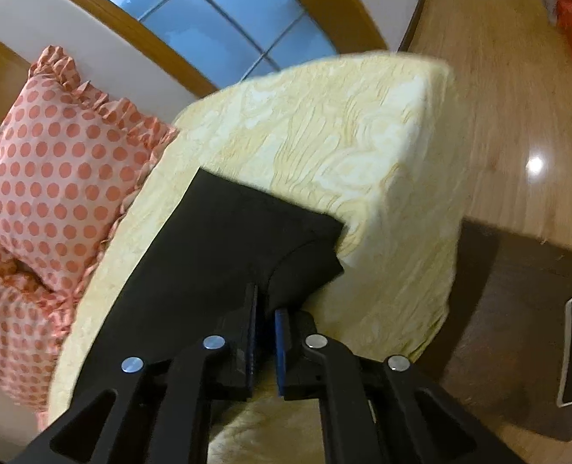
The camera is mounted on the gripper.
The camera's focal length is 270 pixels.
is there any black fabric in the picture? yes, there is
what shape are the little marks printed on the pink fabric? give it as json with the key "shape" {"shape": "round"}
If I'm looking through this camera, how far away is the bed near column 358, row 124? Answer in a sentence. That's 15.9 cm.
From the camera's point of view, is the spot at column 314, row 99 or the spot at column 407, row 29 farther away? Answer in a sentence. The spot at column 407, row 29 sits farther back.
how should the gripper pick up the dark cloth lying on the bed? pinch a fold and lift gently
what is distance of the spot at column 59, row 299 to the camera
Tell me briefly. About 43.7 cm.
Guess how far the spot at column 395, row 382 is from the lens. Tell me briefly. 6.1 cm or so.
